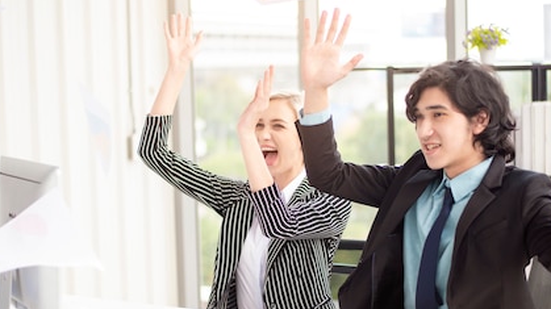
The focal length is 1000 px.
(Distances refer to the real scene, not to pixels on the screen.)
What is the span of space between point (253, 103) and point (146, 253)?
6.52ft

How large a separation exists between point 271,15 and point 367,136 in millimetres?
794

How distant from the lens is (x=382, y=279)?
2.63 m

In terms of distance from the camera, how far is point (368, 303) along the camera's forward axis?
2.65 meters

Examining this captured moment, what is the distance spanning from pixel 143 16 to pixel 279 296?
2090 millimetres

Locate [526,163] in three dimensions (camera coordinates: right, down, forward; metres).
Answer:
(0.89, 0.03, 3.56)

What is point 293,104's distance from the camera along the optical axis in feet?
10.3

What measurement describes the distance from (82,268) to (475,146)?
2214 millimetres

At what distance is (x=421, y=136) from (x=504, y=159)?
0.23 metres

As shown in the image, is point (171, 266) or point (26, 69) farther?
point (171, 266)

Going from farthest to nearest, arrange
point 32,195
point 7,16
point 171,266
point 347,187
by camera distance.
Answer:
point 171,266
point 7,16
point 347,187
point 32,195

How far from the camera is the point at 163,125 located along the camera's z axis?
3077mm

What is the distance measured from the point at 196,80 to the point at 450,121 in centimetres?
248

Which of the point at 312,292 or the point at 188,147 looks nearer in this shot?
the point at 312,292

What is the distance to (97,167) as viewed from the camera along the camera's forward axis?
4.40m

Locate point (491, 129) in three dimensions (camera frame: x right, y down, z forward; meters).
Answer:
(0.56, -0.06, 2.60)

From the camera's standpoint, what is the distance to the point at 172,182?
3.17 meters

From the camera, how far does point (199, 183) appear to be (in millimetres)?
3132

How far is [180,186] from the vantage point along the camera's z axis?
10.4 feet

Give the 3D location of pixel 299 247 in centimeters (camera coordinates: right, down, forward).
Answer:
(7, 28, 298)

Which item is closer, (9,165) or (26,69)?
(9,165)

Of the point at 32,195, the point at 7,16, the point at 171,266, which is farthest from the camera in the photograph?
the point at 171,266

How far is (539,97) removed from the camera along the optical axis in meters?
3.65
